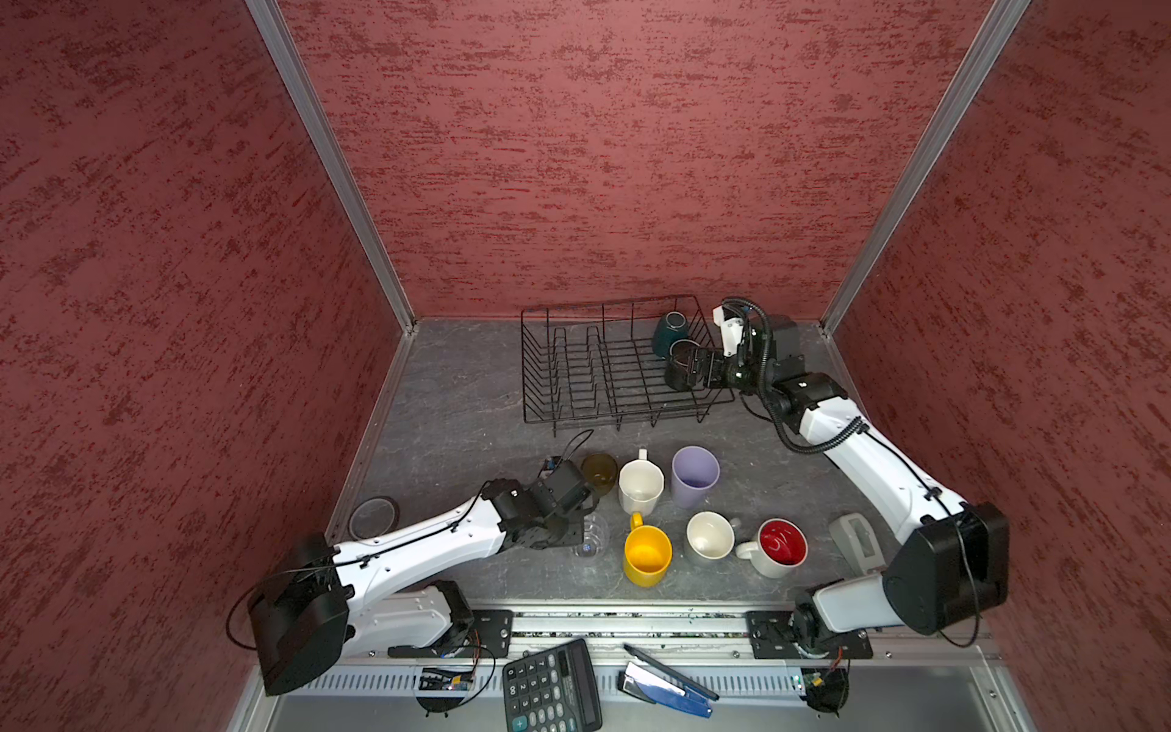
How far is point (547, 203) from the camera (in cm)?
99.2
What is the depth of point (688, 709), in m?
0.673
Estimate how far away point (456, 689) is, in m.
0.722
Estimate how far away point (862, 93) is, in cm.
82.5
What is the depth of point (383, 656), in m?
0.740
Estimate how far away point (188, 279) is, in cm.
60.3
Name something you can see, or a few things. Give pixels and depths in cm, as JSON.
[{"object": "dark green ceramic mug", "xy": [674, 327], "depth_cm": 105.0}, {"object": "white mug red inside", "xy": [780, 546], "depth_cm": 83.6}, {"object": "black calculator", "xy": [554, 688], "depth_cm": 68.8}, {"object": "white ceramic mug", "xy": [640, 480], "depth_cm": 87.7}, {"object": "cream white mug", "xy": [709, 536], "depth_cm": 84.3}, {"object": "yellow mug", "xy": [648, 550], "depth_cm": 83.3}]
